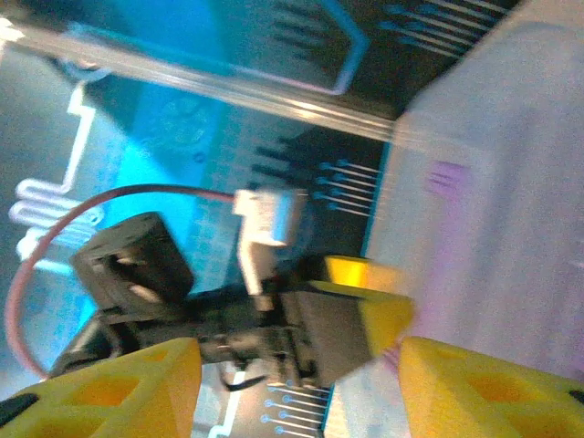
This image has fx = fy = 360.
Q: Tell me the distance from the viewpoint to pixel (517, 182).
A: 0.325 m.
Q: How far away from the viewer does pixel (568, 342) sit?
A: 0.234 m.
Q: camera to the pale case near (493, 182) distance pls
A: 0.366 m.
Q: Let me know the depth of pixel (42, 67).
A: 0.811 m.
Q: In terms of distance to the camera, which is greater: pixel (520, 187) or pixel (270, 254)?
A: Pixel (520, 187).
